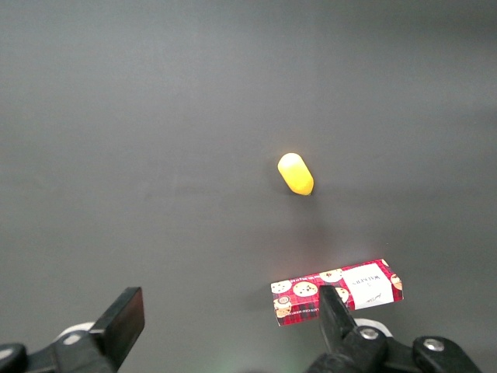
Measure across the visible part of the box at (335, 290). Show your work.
True size ≈ 25.4 cm
Edge pixels: (273, 304), (398, 278)
Size in the image = √((398 - 273)² + (304 - 278)²) = 128 px
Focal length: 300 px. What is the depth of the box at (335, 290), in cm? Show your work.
Distance = focal length × true size / size in the image = 300 × 25.4 / 128 = 59.5 cm
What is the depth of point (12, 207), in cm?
58.9
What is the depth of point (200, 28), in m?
0.520
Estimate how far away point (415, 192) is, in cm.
58.8
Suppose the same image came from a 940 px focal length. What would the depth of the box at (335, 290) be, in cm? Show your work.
Distance = focal length × true size / size in the image = 940 × 25.4 / 128 = 186.5 cm
